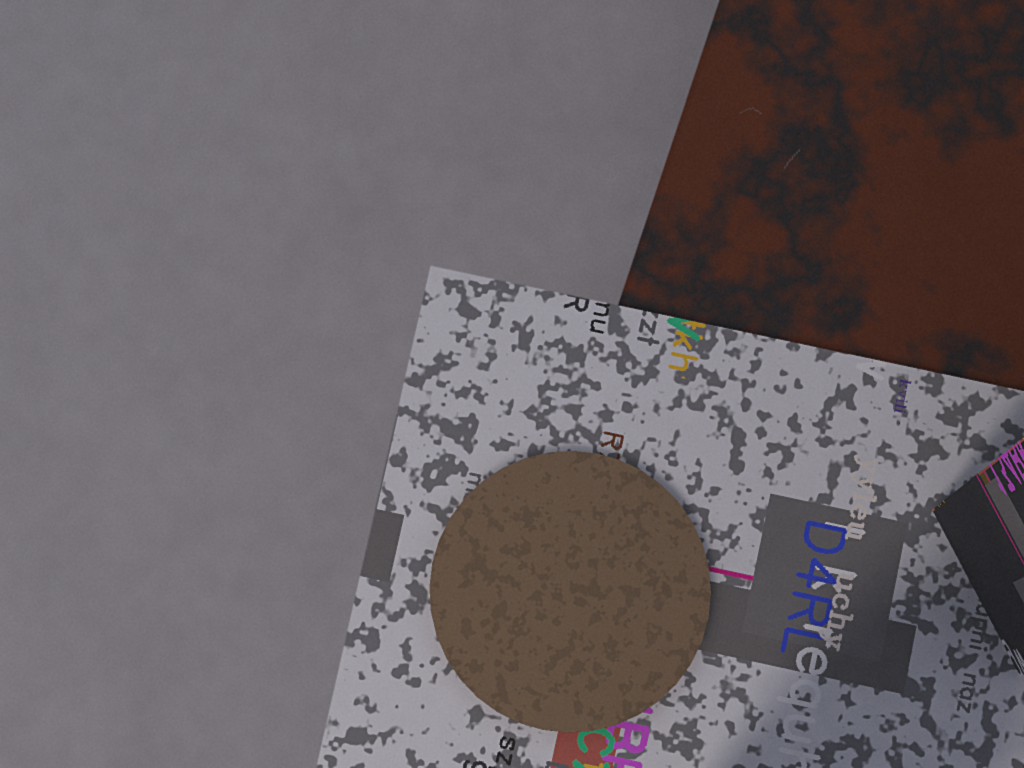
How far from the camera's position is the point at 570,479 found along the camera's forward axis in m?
0.83

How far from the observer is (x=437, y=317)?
2.757 ft

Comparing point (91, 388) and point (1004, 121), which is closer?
point (1004, 121)

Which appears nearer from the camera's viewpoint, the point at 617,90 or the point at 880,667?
the point at 880,667

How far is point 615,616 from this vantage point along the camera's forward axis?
821mm

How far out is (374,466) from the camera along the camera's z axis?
5.028 feet

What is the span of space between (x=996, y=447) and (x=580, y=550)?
135 mm

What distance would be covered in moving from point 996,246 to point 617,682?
184 millimetres

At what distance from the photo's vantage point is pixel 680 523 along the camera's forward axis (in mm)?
825

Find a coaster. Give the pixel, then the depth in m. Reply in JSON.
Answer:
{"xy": [570, 591], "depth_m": 0.822}

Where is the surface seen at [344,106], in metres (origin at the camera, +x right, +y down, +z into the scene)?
(-0.099, -0.164, 1.567)

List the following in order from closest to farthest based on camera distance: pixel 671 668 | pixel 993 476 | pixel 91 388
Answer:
pixel 993 476 → pixel 671 668 → pixel 91 388

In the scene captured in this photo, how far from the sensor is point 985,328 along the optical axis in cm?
84.0

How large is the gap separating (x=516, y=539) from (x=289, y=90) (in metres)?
0.79

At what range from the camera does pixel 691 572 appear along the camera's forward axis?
822 millimetres

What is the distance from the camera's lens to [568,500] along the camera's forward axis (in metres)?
0.83

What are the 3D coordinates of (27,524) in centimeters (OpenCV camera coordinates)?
(-28.0, 8.1, 153.1)
